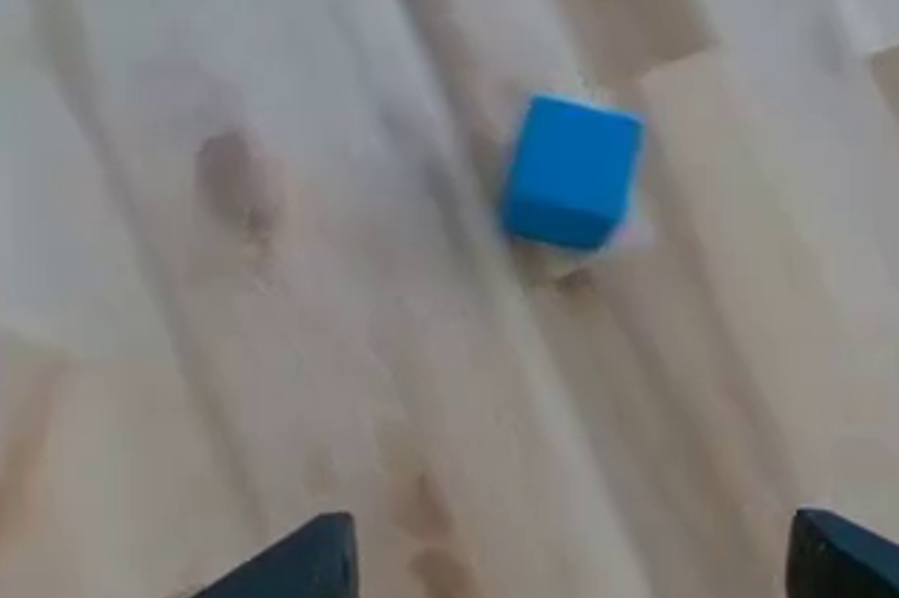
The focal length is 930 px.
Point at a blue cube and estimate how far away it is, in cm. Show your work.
Position in the image: (570, 172)
Opposite edges: (556, 243), (587, 107)
Size in pixels = √((587 - 556)² + (243 - 107)²) = 139 px
Actual size ≈ 3.7 cm
Distance = focal length × actual size / size in pixels = 930 × 3.7 / 139 = 24.8 cm
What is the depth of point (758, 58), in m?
0.287
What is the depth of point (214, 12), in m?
0.268
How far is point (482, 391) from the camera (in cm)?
26.2
